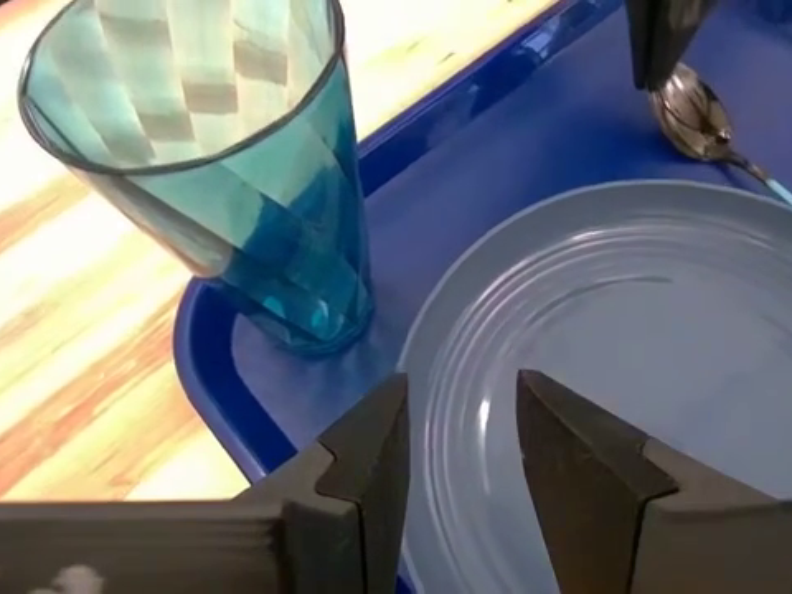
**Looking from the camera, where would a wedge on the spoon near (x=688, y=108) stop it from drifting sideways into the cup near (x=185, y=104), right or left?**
left

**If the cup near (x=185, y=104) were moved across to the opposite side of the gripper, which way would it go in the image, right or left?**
right

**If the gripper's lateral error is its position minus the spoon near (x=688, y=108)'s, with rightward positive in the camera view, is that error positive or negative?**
negative

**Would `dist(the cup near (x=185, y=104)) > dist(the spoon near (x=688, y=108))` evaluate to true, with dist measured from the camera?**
no

